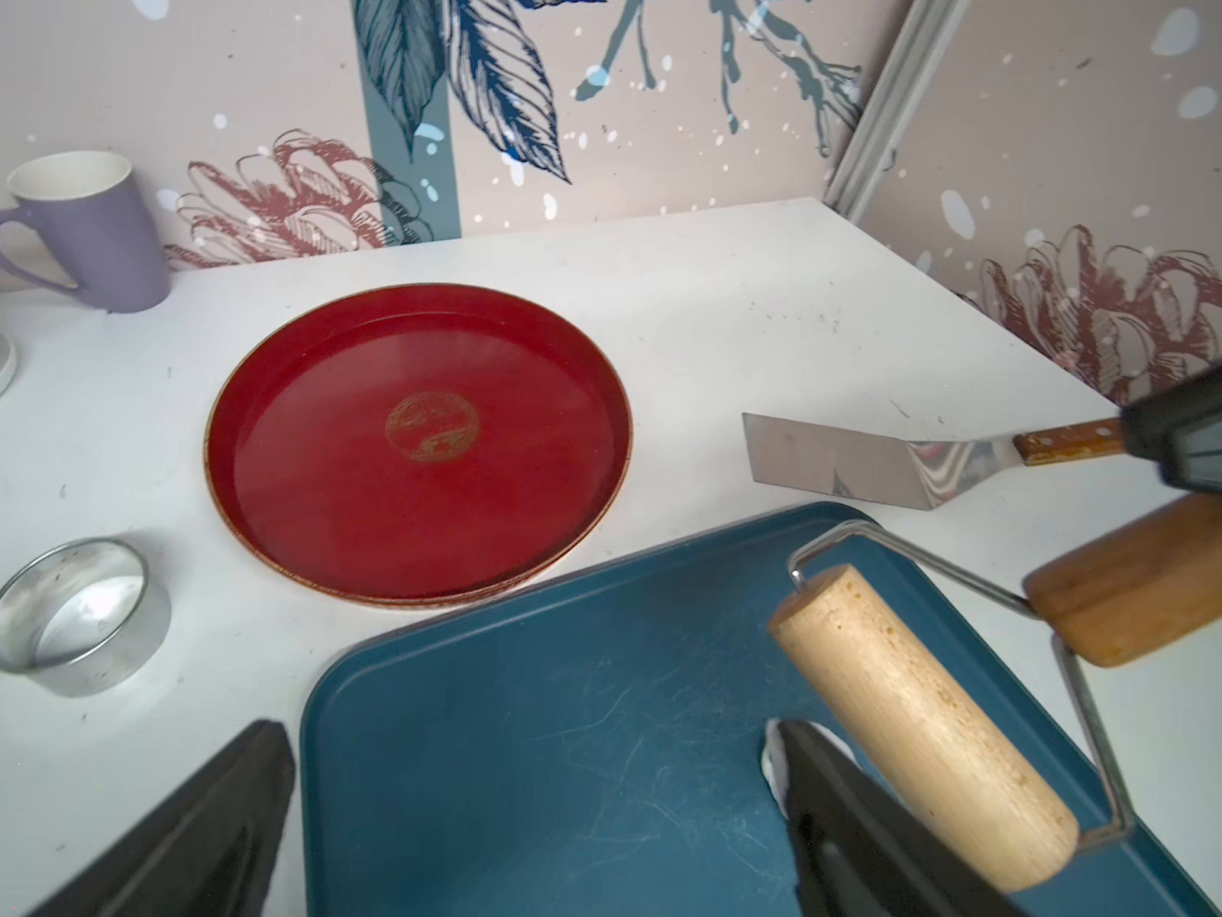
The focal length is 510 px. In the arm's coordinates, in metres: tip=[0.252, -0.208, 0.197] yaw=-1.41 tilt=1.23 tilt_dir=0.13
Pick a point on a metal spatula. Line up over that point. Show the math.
Metal spatula: at (843, 461)
Where the gripper would land: (499, 870)
Error right in the picture ≈ 0.265 m
Error up in the picture ≈ 0.247 m
Picture right, in the arm's axes = (cos(yaw), sin(yaw)) = (cos(-1.41), sin(-1.41)) = (0.160, -0.987)
Picture up, in the arm's axes = (-sin(yaw), cos(yaw)) = (0.987, 0.160)
Move = error right · picture right + error up · picture up = 0.265 · (0.160, -0.987) + 0.247 · (0.987, 0.160) = (0.286, -0.222) m
Target = tip + move = (0.252, -0.208) + (0.286, -0.222) = (0.538, -0.430) m
Length of the move = √(0.286² + (-0.222)²) = 0.362 m
Already lined up (within 0.02 m)? 0.362 ≥ 0.02, so no
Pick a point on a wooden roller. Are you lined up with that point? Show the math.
Wooden roller: at (916, 721)
Where the gripper would land: (499, 870)
Error right in the picture ≈ 0.129 m
Error up in the picture ≈ 0.025 m
Picture right, in the arm's axes = (cos(yaw), sin(yaw)) = (cos(-1.41), sin(-1.41)) = (0.160, -0.987)
Picture up, in the arm's axes = (-sin(yaw), cos(yaw)) = (0.987, 0.160)
Move = error right · picture right + error up · picture up = 0.129 · (0.160, -0.987) + 0.025 · (0.987, 0.160) = (0.045, -0.123) m
Target = tip + move = (0.252, -0.208) + (0.045, -0.123) = (0.297, -0.331) m
Length of the move = √(0.045² + (-0.123)²) = 0.131 m
Lined up (within 0.02 m)? 0.131 ≥ 0.02, so no
